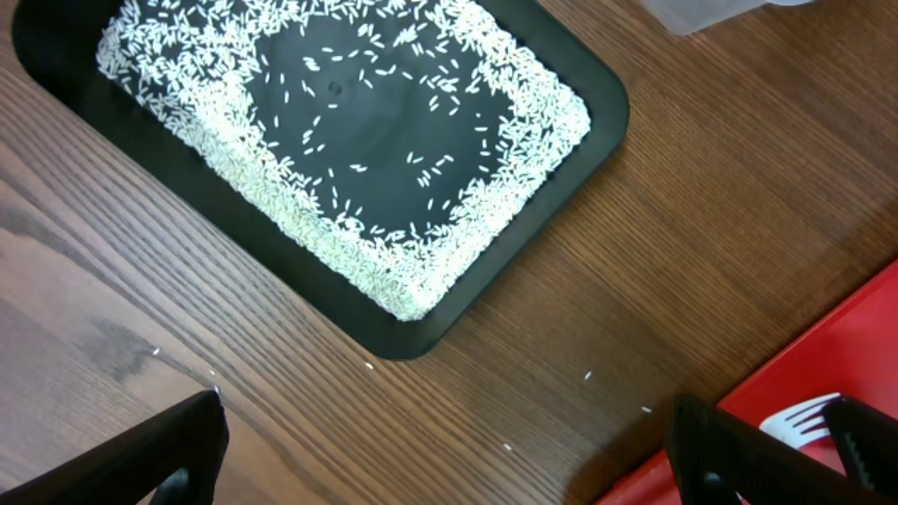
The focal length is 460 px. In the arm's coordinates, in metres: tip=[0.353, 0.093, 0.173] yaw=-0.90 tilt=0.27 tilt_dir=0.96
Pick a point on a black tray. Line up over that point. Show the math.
Black tray: at (58, 25)
Spot straight below the gripper: (472, 253)
Error right in the picture ≈ -0.225 m
Error up in the picture ≈ 0.122 m
Picture right, in the arm's axes = (cos(yaw), sin(yaw)) = (cos(-0.90), sin(-0.90)) = (0.622, -0.783)
Picture up, in the arm's axes = (-sin(yaw), cos(yaw)) = (0.783, 0.622)
Move = error right × picture right + error up × picture up = -0.225 × (0.622, -0.783) + 0.122 × (0.783, 0.622) = (-0.044, 0.252) m
Target = tip + move = (0.353, 0.093) + (-0.044, 0.252) = (0.309, 0.345) m
Distance to move = √((-0.044)² + 0.252²) = 0.256 m
Lined up already (within 0.02 m)? 0.256 ≥ 0.02, so no
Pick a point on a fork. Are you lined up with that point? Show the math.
Fork: at (793, 427)
Spot straight below the gripper: (472, 253)
Error right in the picture ≈ 0.198 m
Error up in the picture ≈ -0.103 m
Picture right, in the arm's axes = (cos(yaw), sin(yaw)) = (cos(-0.90), sin(-0.90)) = (0.622, -0.783)
Picture up, in the arm's axes = (-sin(yaw), cos(yaw)) = (0.783, 0.622)
Move = error right × picture right + error up × picture up = 0.198 × (0.622, -0.783) + (-0.103) × (0.783, 0.622) = (0.043, -0.219) m
Target = tip + move = (0.353, 0.093) + (0.043, -0.219) = (0.396, -0.126) m
Distance to move = √(0.043² + (-0.219)²) = 0.223 m
Lined up (within 0.02 m)? 0.223 ≥ 0.02, so no
